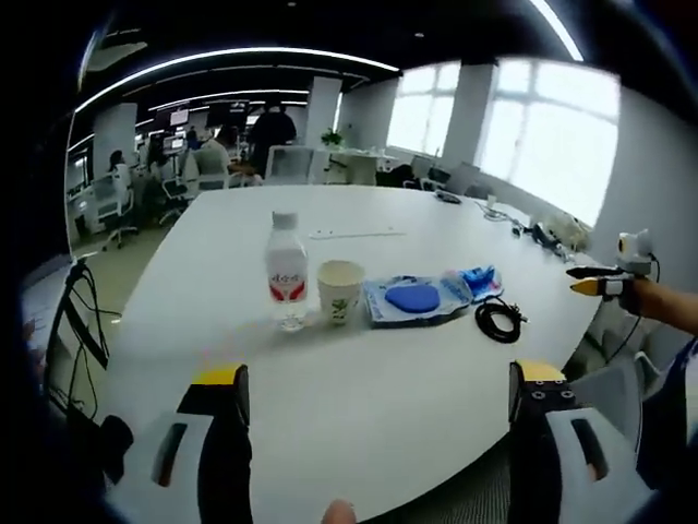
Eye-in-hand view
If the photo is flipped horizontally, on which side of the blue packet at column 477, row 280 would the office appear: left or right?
Right.
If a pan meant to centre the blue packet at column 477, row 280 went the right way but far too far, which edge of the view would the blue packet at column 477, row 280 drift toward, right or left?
Left.
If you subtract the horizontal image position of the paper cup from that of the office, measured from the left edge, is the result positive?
No.
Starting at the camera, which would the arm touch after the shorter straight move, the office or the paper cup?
The paper cup.
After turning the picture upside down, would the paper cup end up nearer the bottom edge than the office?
No.
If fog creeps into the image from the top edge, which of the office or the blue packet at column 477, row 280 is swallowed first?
The office.
